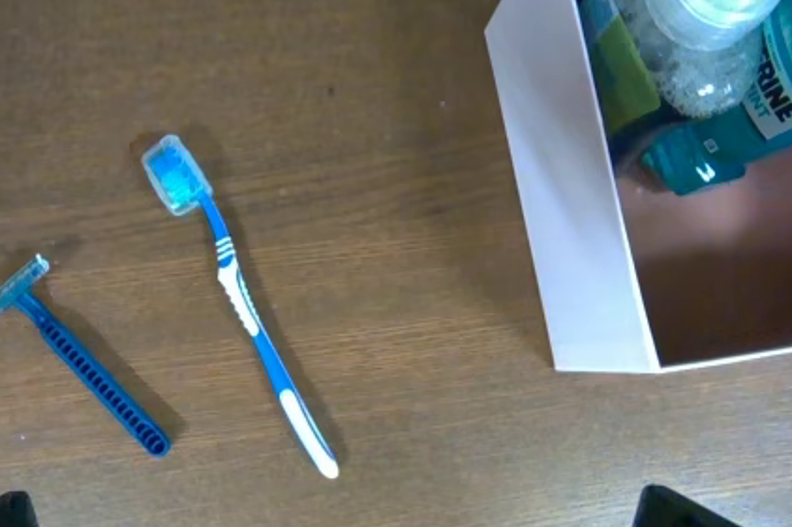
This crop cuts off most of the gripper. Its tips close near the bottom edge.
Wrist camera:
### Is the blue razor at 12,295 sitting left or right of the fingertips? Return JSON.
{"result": "left"}

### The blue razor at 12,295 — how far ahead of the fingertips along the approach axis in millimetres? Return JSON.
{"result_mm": 197}

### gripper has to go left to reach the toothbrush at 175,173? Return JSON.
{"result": true}

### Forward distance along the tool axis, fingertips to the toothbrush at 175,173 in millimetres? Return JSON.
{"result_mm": 231}

